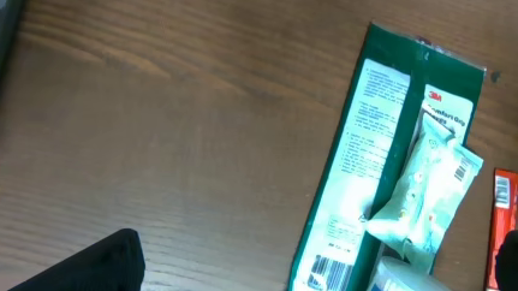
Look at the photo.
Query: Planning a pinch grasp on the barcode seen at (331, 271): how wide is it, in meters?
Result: About 0.03 meters.
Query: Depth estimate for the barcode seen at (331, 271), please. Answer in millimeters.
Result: About 360 millimeters.
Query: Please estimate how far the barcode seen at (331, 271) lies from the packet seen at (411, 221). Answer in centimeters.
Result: About 9 centimeters.
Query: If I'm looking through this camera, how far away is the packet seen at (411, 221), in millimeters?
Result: About 352 millimeters.
